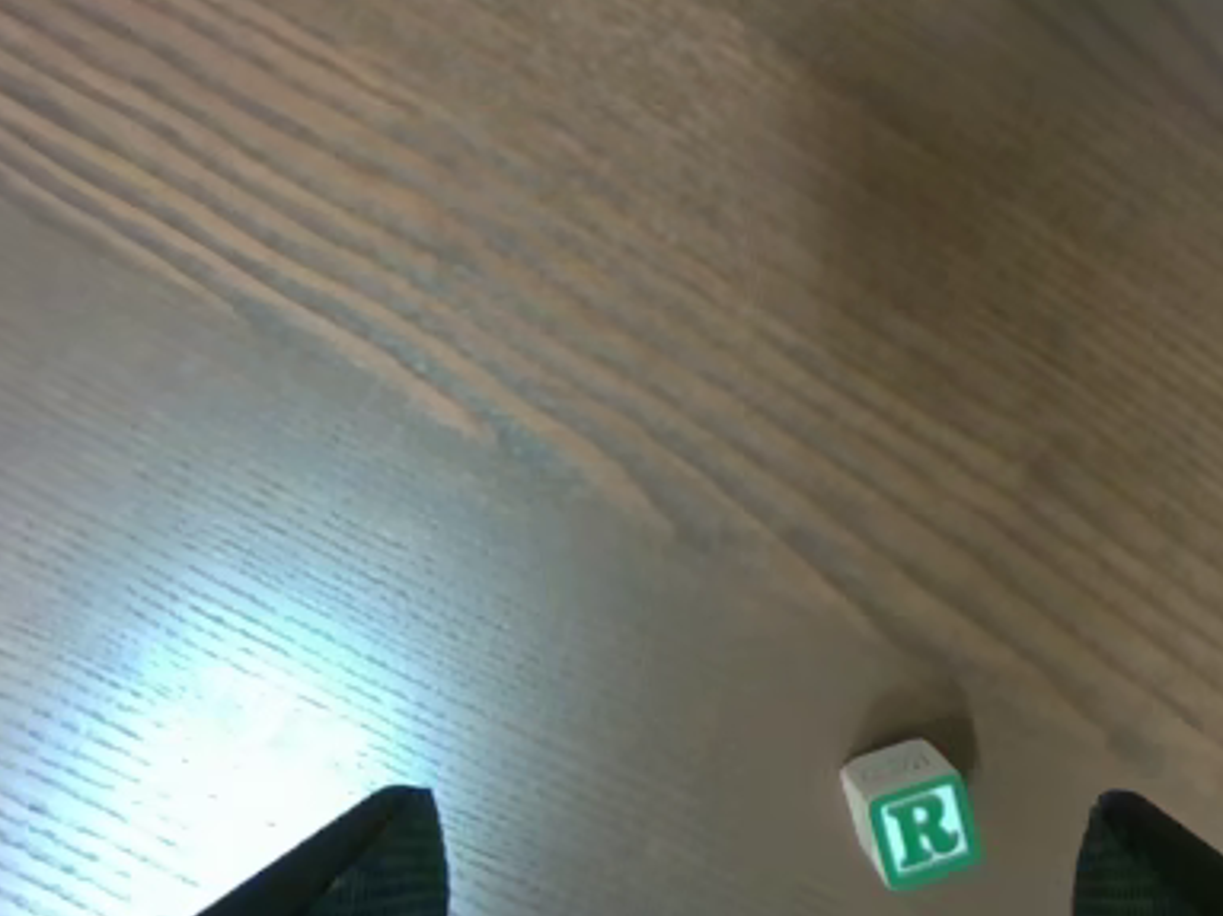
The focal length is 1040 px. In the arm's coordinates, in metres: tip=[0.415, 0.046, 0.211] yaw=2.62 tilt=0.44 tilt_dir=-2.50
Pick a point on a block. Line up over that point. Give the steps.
Block: at (905, 783)
Where the gripper would land: (609, 549)
Offset right in the picture ≈ 0.085 m
Offset up in the picture ≈ -0.066 m
Picture right, in the arm's axes = (cos(yaw), sin(yaw)) = (cos(2.62), sin(2.62)) = (-0.867, 0.498)
Picture up, in the arm's axes = (-sin(yaw), cos(yaw)) = (-0.498, -0.867)
Move = offset right × picture right + offset up × picture up = 0.085 × (-0.867, 0.498) + (-0.066) × (-0.498, -0.867) = (-0.041, 0.100) m
New position = tip + move = (0.415, 0.046) + (-0.041, 0.100) = (0.374, 0.146) m
Distance to move = √((-0.041)² + 0.100²) = 0.108 m
Already lined up (within 0.02 m)? 0.108 ≥ 0.02, so no
